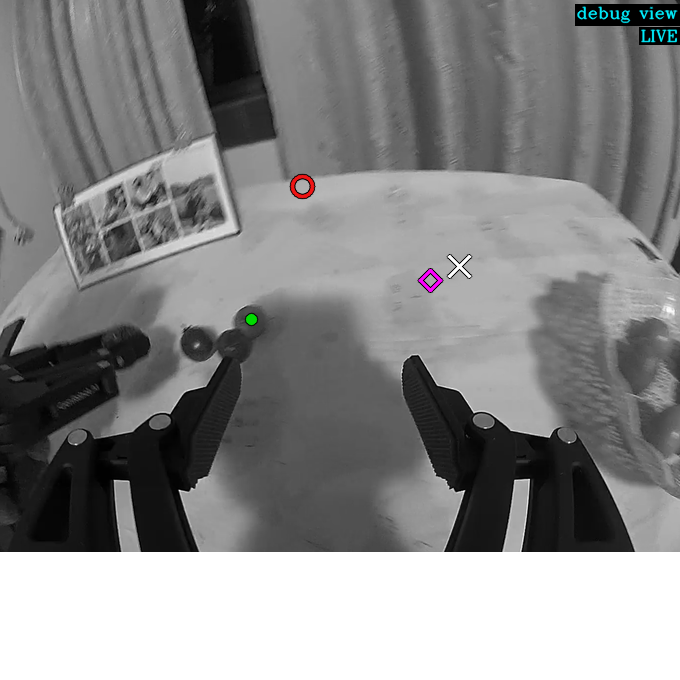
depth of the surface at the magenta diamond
10.5 inches

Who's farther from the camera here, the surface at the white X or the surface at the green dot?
the surface at the white X

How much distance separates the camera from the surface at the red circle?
17.6 inches

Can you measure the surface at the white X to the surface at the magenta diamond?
1.4 inches

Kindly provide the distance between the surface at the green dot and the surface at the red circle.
10.8 inches

